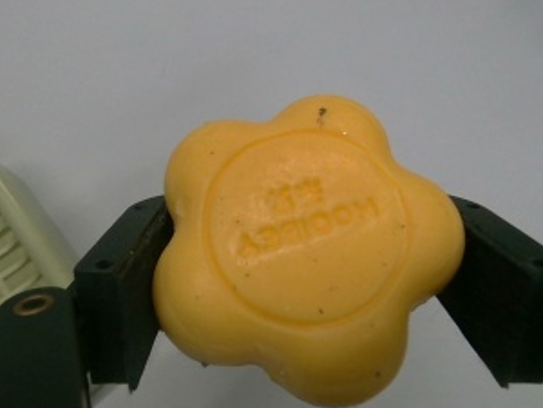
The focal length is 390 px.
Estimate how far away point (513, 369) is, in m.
0.069
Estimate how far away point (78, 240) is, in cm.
18.1
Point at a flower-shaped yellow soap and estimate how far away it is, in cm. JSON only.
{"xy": [315, 245], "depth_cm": 6.7}
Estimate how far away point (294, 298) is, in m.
0.065
